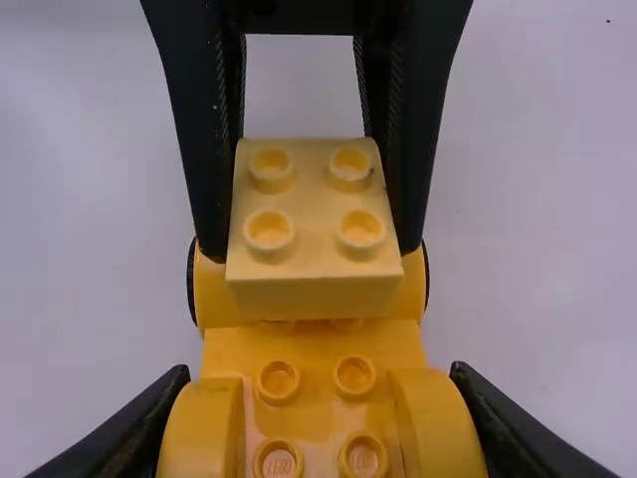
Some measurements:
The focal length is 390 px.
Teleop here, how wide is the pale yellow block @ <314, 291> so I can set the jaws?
3.2 centimeters
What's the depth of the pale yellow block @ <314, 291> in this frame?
7.4 centimeters
